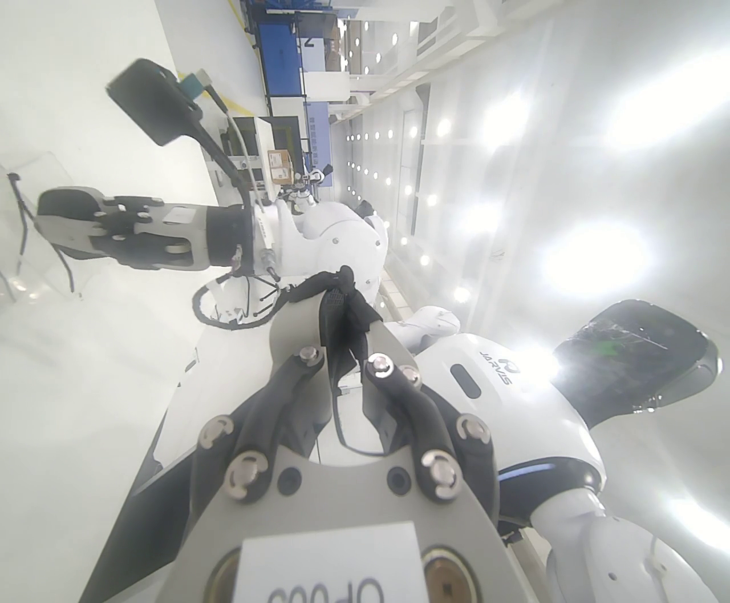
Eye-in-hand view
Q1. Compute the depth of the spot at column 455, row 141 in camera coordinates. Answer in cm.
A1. 473.5cm

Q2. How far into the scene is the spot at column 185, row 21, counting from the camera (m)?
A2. 2.352m

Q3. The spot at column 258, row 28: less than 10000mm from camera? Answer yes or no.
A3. yes

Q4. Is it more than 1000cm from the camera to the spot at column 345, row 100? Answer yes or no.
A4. no

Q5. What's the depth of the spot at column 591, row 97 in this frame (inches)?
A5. 115.1in

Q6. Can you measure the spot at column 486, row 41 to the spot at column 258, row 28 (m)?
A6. 3.857m

